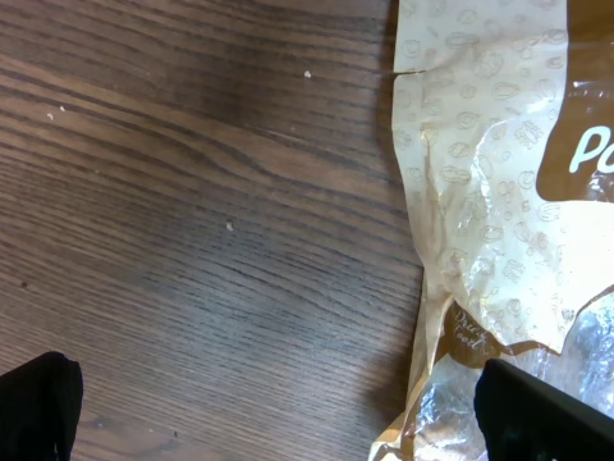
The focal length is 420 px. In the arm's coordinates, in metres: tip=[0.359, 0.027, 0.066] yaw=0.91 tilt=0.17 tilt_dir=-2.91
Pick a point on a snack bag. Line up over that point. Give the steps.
Snack bag: pixel (537, 113)
Going straight down, the gripper lands at: (297, 254)
Error right in the picture ≈ 0.067 m
Error up in the picture ≈ 0.057 m
Picture right, in the arm's axes = (cos(yaw), sin(yaw)) = (cos(0.91), sin(0.91)) = (0.614, 0.790)
Picture up, in the arm's axes = (-sin(yaw), cos(yaw)) = (-0.790, 0.614)
Move = error right × picture right + error up × picture up = 0.067 × (0.614, 0.790) + 0.057 × (-0.790, 0.614) = (-0.004, 0.088) m
Goal = tip + move = (0.359, 0.027) + (-0.004, 0.088) = (0.355, 0.115) m
Length of the move = √((-0.004)² + 0.088²) = 0.088 m
Lined up to begin with (within 0.02 m)? 0.088 ≥ 0.02, so no
